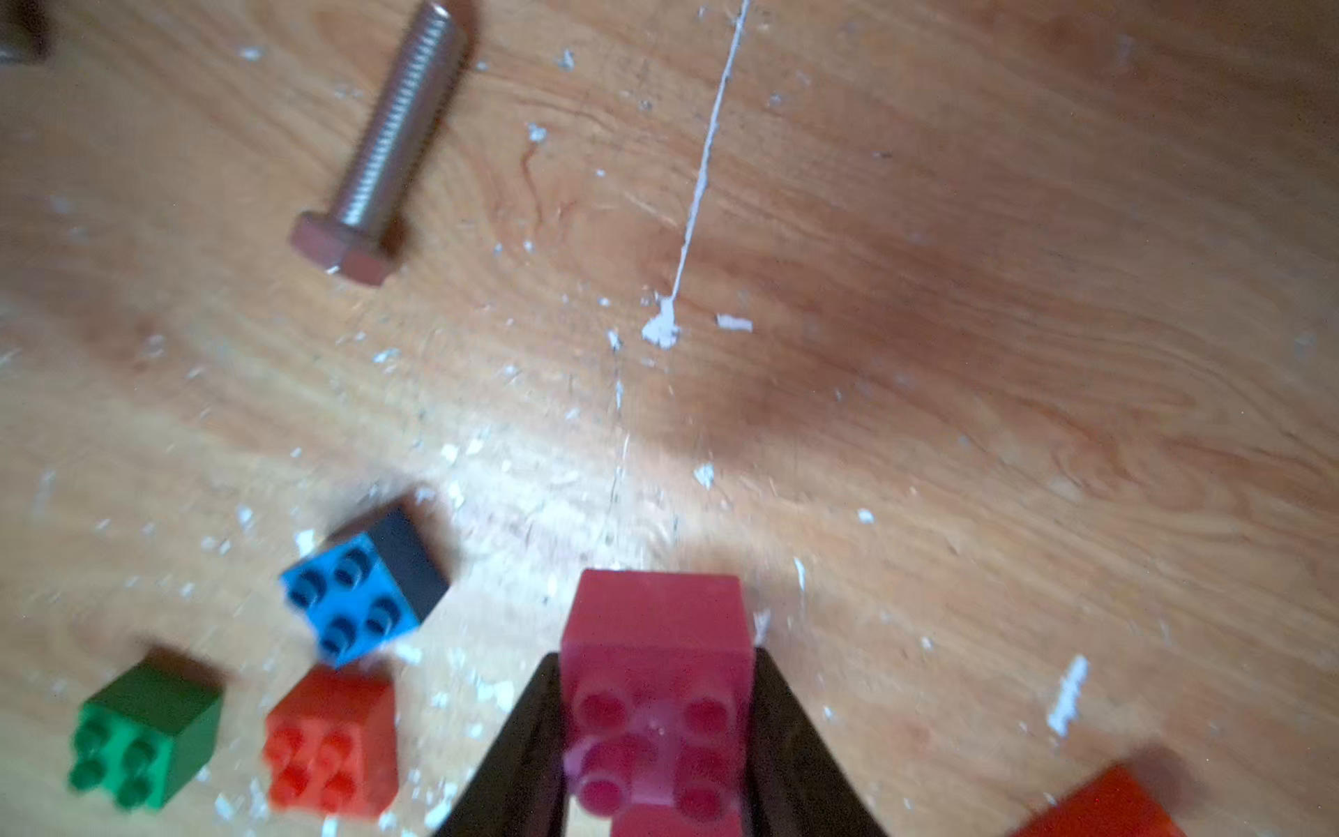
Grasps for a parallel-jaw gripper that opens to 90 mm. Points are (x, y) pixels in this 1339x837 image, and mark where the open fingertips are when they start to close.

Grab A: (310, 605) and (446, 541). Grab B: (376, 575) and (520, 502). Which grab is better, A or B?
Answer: A

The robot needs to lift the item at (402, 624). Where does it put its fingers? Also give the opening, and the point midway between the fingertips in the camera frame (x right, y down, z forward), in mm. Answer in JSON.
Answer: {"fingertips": [[298, 617], [472, 548]], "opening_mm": 67, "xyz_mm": [-89, 53, 153]}

